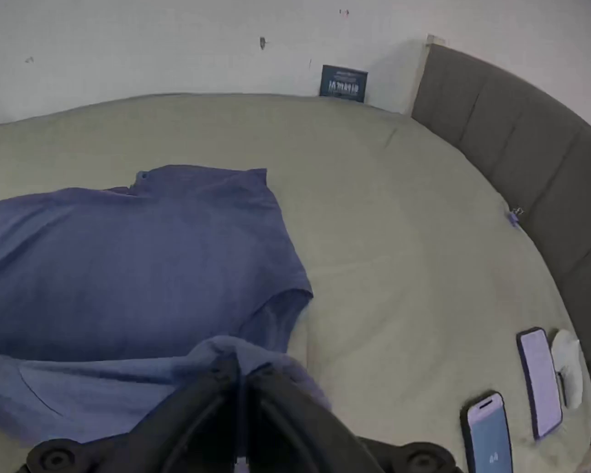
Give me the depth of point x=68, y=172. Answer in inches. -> Around 14.6 inches
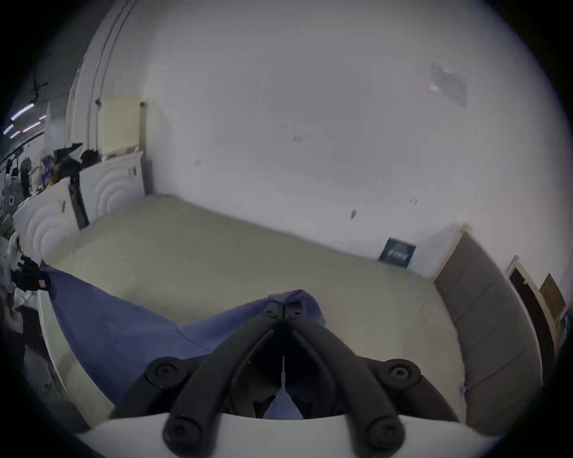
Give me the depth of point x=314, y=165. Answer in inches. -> Around 29.2 inches
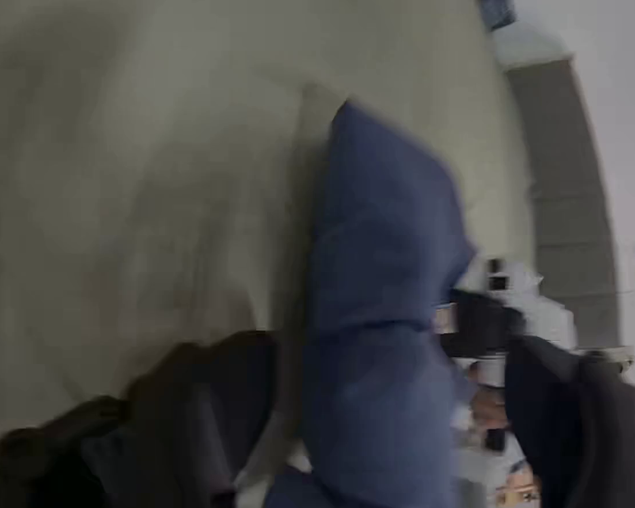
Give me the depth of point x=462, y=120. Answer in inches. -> Around 14.6 inches
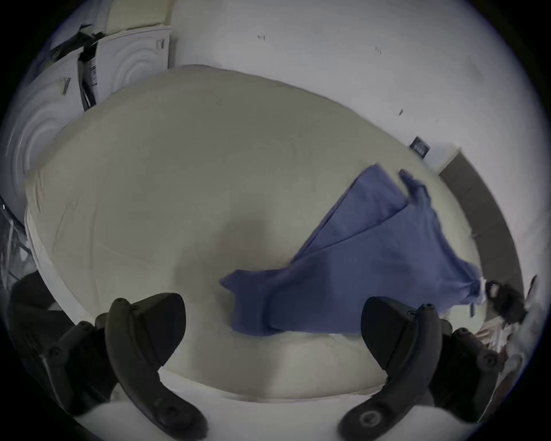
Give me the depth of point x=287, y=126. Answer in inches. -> Around 13.2 inches
